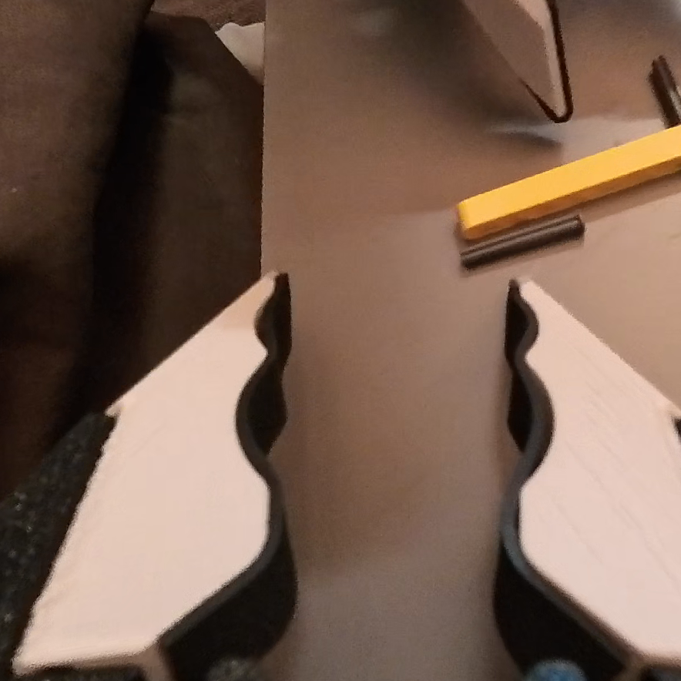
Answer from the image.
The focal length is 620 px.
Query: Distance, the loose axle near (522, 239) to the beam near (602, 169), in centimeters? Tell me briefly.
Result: Just about 2.5 cm.
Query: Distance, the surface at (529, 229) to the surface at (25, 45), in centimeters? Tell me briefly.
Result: Just about 14.0 cm.
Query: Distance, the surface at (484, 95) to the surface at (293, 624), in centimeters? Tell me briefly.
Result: Just about 14.8 cm.
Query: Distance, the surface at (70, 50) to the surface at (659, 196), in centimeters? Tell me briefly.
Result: Just about 16.3 cm.
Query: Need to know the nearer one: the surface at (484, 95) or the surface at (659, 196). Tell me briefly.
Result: The closer one is the surface at (659, 196).
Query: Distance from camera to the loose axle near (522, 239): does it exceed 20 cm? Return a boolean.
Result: False
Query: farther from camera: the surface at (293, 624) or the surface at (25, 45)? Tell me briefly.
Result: The surface at (25, 45) is farther.
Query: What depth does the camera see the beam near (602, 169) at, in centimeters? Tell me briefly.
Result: I'd estimate 14.4 cm.
